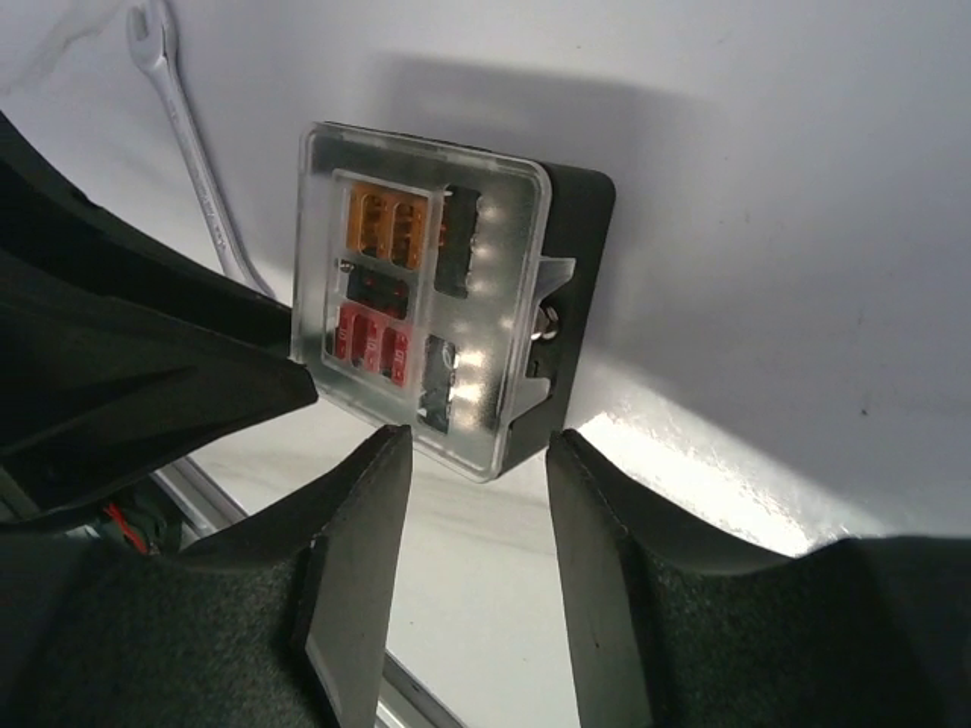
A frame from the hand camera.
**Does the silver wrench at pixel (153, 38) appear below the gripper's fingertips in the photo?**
No.

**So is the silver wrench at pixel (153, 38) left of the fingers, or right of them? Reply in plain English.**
From the hand's current position, the silver wrench at pixel (153, 38) is to the left.

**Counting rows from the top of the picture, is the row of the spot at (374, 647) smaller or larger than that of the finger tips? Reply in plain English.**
The row number is larger for the spot at (374, 647).

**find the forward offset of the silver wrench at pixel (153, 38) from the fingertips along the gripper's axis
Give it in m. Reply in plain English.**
Along the tool axis, the silver wrench at pixel (153, 38) sits beyond the tool tip by 0.206 meters.

